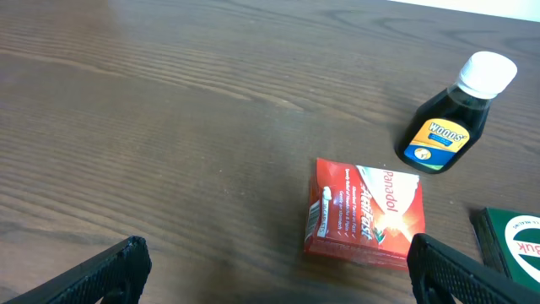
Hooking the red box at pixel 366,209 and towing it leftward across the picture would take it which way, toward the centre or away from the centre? Toward the centre.
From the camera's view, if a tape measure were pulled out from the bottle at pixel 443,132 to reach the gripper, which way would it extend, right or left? Left.
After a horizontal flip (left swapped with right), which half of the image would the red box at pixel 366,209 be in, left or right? Left.
